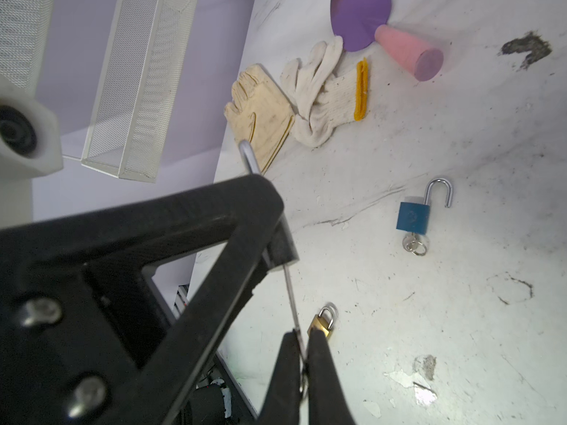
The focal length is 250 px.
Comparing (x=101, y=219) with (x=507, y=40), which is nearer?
(x=101, y=219)

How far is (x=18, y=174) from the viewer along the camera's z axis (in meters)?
0.103

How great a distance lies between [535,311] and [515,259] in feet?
0.103

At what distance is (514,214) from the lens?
16.4 cm

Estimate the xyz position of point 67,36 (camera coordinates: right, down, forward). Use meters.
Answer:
(-0.357, -0.275, 0.427)

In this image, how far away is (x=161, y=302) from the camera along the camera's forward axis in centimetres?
10.8

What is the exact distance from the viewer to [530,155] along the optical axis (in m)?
0.160

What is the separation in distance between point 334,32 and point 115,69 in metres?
0.399

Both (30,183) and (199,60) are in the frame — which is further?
(199,60)

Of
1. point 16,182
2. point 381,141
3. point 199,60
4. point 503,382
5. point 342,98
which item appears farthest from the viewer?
point 199,60

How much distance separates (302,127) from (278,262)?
0.913 ft

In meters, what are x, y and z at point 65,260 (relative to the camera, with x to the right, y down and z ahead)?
(-0.054, 0.011, 0.067)

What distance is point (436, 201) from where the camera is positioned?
8.10 inches

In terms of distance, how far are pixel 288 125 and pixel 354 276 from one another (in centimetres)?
23.4

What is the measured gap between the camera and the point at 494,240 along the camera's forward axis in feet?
0.561

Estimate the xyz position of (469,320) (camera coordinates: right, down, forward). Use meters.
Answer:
(0.141, 0.076, 0.178)

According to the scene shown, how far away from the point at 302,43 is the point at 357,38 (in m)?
0.129

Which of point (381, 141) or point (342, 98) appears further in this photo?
point (342, 98)

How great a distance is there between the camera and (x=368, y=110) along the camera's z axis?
274mm

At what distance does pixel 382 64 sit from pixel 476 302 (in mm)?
242

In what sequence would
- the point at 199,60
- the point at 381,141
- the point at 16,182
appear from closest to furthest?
the point at 16,182, the point at 381,141, the point at 199,60

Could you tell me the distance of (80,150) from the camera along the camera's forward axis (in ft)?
1.549

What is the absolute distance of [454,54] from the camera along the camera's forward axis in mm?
208
